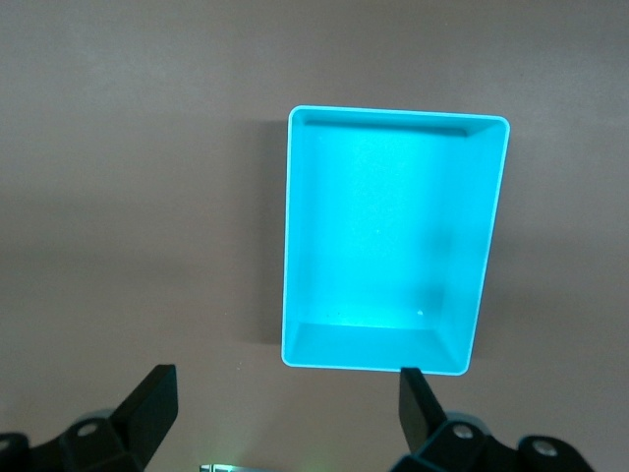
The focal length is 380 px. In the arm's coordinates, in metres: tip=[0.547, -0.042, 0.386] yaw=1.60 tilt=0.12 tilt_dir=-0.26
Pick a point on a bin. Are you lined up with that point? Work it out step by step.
Bin: pixel (287, 246)
Going straight down, the gripper lands at: (315, 217)
Error right in the picture ≈ -0.029 m
Error up in the picture ≈ -0.015 m
Picture right, in the arm's axes = (cos(yaw), sin(yaw)) = (cos(1.60), sin(1.60)) = (-0.029, 1.000)
Picture up, in the arm's axes = (-sin(yaw), cos(yaw)) = (-1.000, -0.029)
Move = error right * picture right + error up * picture up = -0.029 * (-0.029, 1.000) + (-0.015) * (-1.000, -0.029) = (0.016, -0.029) m
New position = tip + move = (0.547, -0.042) + (0.016, -0.029) = (0.563, -0.071) m
Length of the move = sqrt(0.016^2 + (-0.029)^2) = 0.033 m
Lined up (within 0.02 m)? 0.033 >= 0.02, so no
